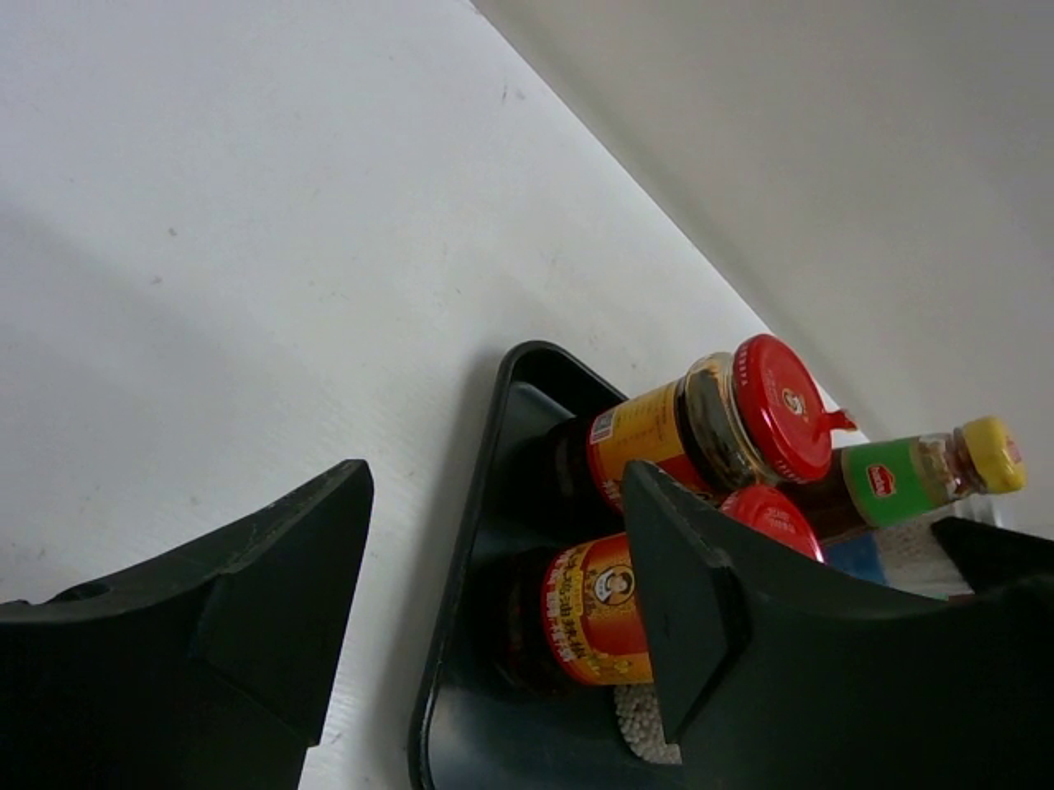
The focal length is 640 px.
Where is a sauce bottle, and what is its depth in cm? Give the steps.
Pixel: (880, 484)
Edge pixels: (893, 442), (914, 518)
Apparent size = sqrt((914 - 893)^2 + (518 - 442)^2) = 79 px
Real size: about 3.6 cm
Distance from the camera = focal length * real size / apparent size = 640 * 3.6 / 79 = 29.2 cm
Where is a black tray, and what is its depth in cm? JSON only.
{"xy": [478, 733], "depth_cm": 26.8}
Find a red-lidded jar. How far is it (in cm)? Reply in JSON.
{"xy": [745, 420], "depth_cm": 25.4}
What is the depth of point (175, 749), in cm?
6.9
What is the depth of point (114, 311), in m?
0.23
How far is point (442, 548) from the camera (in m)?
0.29
